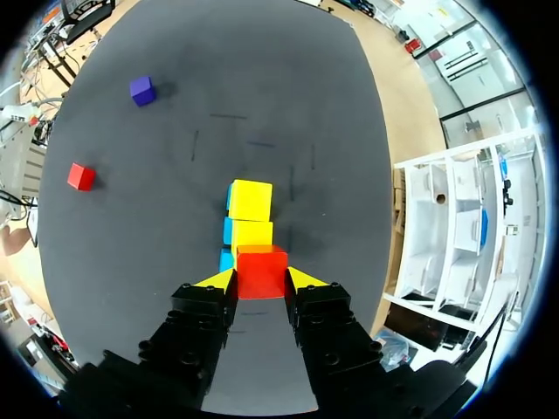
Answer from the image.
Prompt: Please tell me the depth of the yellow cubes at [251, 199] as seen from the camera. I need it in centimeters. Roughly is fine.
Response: 14

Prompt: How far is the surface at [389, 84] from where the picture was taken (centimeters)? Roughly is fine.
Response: 136

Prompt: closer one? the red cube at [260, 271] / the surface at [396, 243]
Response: red cube at [260, 271]

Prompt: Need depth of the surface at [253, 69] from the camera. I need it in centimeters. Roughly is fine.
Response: 24

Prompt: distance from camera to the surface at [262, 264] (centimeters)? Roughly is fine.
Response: 10

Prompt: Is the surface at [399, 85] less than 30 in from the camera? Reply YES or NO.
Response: NO

